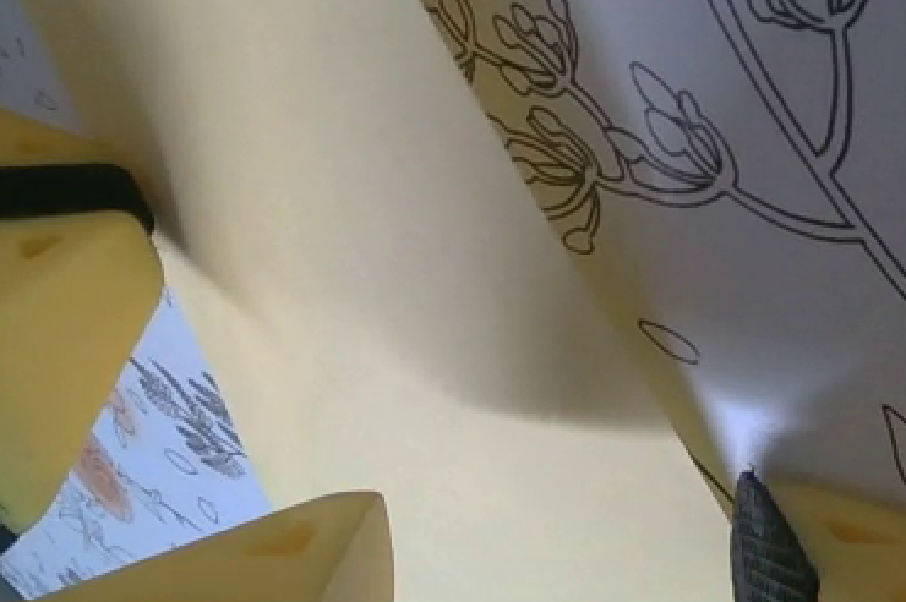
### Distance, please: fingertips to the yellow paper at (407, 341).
The gap between the jaw tips and the yellow paper at (407, 341) is about 36 mm.

